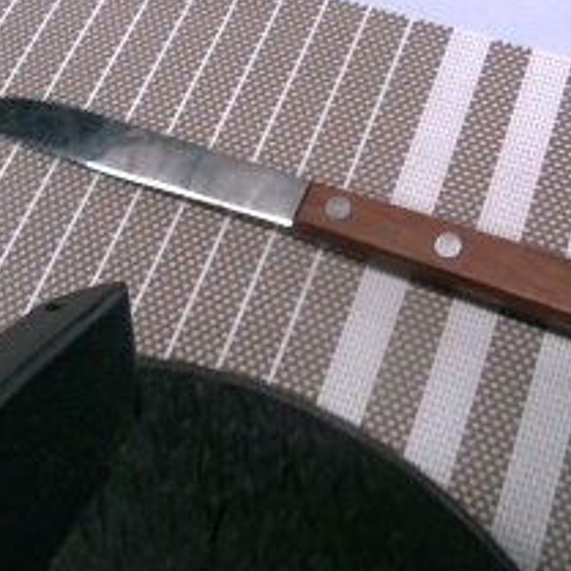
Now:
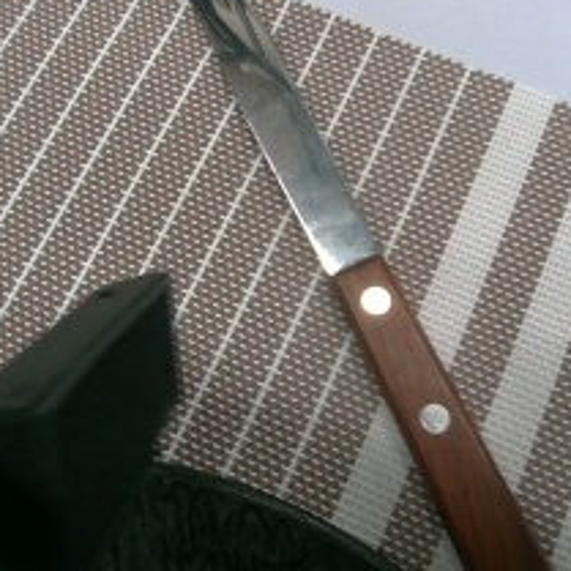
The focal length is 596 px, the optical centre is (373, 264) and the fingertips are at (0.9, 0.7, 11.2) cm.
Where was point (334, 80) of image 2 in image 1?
[291, 39]
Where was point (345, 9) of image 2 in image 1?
out of view
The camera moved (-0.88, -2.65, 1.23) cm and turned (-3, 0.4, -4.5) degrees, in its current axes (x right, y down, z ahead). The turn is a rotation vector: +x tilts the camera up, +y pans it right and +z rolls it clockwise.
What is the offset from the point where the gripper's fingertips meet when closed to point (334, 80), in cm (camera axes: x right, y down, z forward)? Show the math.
In image 1: (291, 39)
Lens distortion: small
Without the rotation = (291, 39) rotated by (3, -0.4, 4.5) degrees = (304, -4)
Parallax in y = -4 - 80 = -84 px
Pixels from centre = -4 - 264 = -268 px
Depth = (focal length × move down - pixels from centre × move ahead) / parallax = (596 × (-2.65) - (-268) × 1.23) / (-84) = (-1579.4 - (-329.64)) / (-84) = -1249.76 / (-84) = 14.9 cm
Right of the camera = (x - centre x) × depth / focal length = (334 - 373) × 14.9 / 596 = -1.0 cm
Down from the camera = (y - centre y) × depth / focal length = (80 - 264) × 14.9 / 596 = -4.6 cm
Offset = (right, down, depth) - fingertips = (-1.0, -4.6, 14.9) - (0.9, 0.7, 11.2) = (-1.9, -5.3, 3.7) cm
Between the fingers? no
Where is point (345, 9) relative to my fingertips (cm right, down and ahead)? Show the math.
In image 1: out of view, so can't triangulate
Estimated depth ≈ 15.4 cm
Right of the camera = (x - centre x) × depth / focal length = (345 - 373) × 15.4 / 596 = -0.7 cm
Down from the camera = (y - centre y) × depth / focal length = (9 - 264) × 15.4 / 596 = -6.6 cm
Offset = (right, down, depth) - fingertips = (-0.7, -6.6, 15.4) - (0.9, 0.7, 11.2) = (-1.6, -7.3, 4.2) cm
Between the fingers? no
